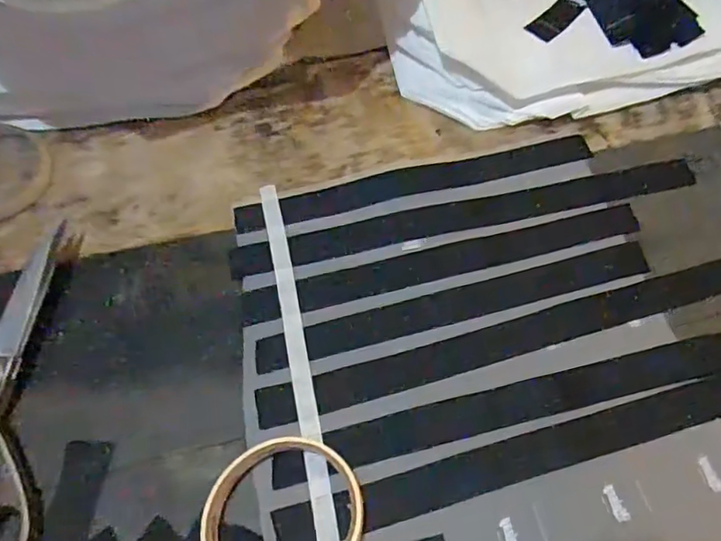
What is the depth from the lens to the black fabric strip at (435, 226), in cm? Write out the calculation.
Edges: (230, 264), (686, 170)
Physical size parallel to the image plane ≈ 34.9 cm
Size in the image = √((686 - 230)² + (264 - 170)²) = 466 px
Focal length ≈ 560 px
Distance from the camera = focal length × physical size / size in the image = 560 × 34.9 / 466 = 41.9 cm
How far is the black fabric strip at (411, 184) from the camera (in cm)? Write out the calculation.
Edges: (234, 220), (585, 143)
Physical size parallel to the image plane ≈ 28.0 cm
Size in the image = √((585 - 234)² + (220 - 143)²) = 359 px
Distance from the camera = focal length × physical size / size in the image = 560 × 28.0 / 359 = 43.7 cm
